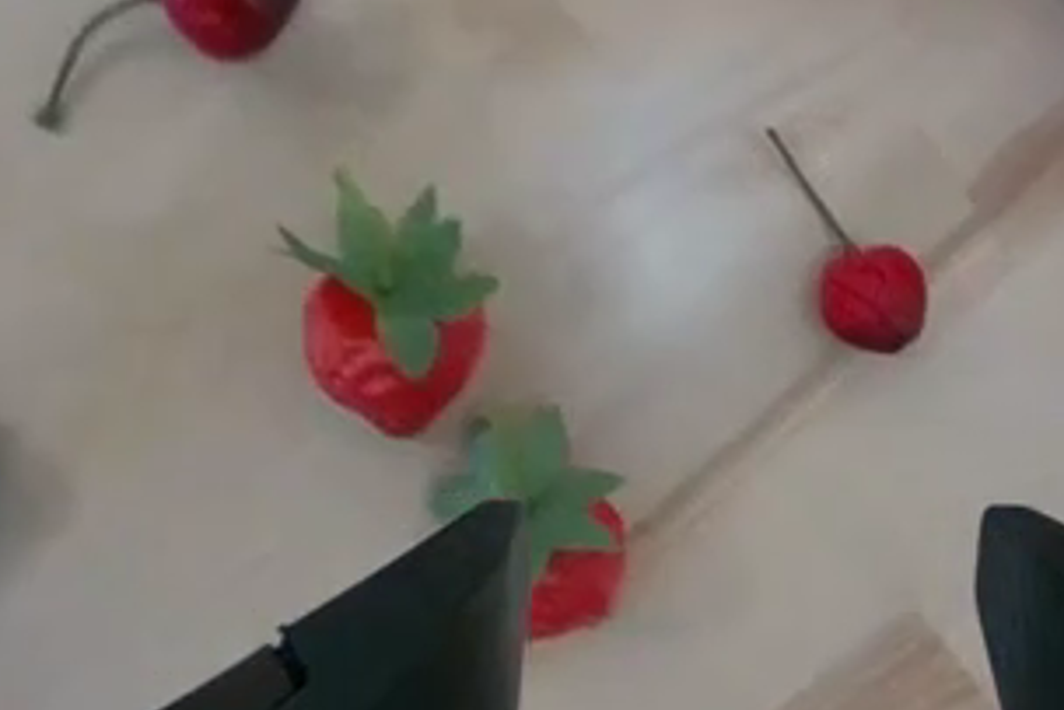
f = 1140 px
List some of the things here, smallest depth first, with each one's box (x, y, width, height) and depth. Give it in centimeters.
1. red strawberry: [280, 171, 217, 266]; 18.8 cm
2. red strawberry: [430, 406, 196, 234]; 20.7 cm
3. red strawberry: [766, 129, 162, 224]; 22.8 cm

